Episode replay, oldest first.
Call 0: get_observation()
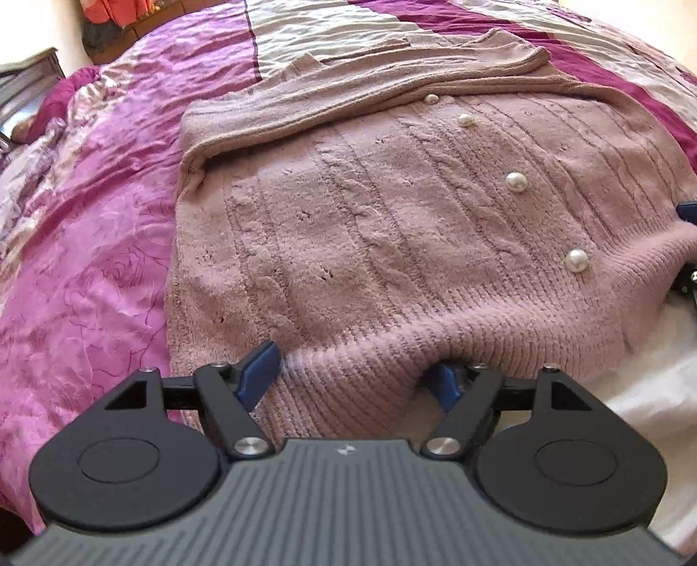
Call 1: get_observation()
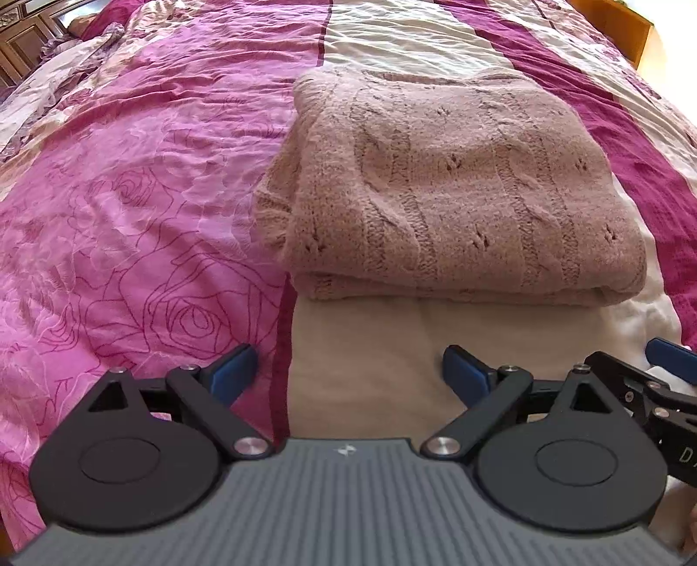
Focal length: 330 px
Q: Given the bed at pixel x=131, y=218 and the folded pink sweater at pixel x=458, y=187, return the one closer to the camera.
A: Closer: the folded pink sweater
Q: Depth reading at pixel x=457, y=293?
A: It's roughly 157 mm from the lens.
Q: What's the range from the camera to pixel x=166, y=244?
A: 185 mm, roughly.
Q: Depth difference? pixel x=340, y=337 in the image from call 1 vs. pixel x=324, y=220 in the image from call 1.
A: It's 28 mm farther away.
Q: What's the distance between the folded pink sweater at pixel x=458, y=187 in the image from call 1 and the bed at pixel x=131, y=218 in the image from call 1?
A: Looks like 216 mm.
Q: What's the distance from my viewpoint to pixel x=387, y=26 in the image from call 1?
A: Maybe 471 mm.
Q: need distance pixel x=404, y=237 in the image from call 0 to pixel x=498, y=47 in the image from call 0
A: About 346 mm apart.
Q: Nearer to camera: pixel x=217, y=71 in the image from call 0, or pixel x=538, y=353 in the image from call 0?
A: Pixel x=538, y=353 in the image from call 0 is the nearer one.
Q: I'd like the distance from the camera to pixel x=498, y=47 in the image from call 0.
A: Depth: 313 mm.
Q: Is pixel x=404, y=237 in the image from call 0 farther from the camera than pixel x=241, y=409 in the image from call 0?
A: yes
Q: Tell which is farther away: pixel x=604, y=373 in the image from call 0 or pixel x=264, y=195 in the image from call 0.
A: Pixel x=264, y=195 in the image from call 0 lies farther out.
